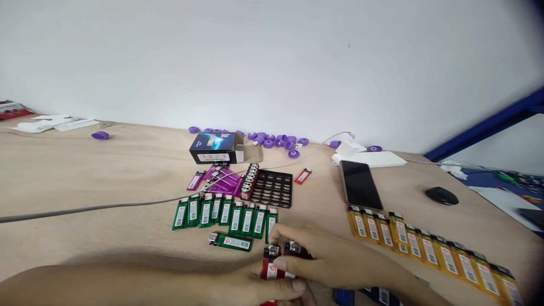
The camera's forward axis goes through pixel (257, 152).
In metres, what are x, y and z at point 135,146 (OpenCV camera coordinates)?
(-0.442, -0.027, 0.476)

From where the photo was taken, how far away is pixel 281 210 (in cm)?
30.0

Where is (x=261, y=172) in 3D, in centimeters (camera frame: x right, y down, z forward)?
(1.3, 8.0, 38.9)

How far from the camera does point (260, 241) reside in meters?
0.245

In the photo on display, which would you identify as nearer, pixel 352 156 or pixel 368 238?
pixel 368 238

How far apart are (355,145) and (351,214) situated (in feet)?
0.848

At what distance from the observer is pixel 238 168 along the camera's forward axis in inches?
15.69

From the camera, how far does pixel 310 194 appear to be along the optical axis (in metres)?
0.338

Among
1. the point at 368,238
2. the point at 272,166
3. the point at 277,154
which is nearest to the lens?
the point at 368,238

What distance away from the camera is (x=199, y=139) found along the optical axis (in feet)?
1.322

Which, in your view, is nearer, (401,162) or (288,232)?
(288,232)

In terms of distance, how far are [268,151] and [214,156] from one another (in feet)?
0.630

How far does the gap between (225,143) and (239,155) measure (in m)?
0.061

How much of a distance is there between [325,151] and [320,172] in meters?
0.139

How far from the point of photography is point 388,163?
42.1cm

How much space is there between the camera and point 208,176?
1.198ft

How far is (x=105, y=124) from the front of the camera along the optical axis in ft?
1.992

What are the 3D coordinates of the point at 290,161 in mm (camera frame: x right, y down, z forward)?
(112, 42, 439)

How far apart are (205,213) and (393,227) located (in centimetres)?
38.8

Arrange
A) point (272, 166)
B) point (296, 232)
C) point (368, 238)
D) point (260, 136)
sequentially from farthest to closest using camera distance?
1. point (260, 136)
2. point (272, 166)
3. point (368, 238)
4. point (296, 232)

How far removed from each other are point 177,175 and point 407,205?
60.3 cm

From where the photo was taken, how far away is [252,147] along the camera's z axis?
0.496m

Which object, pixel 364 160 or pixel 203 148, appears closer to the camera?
pixel 203 148
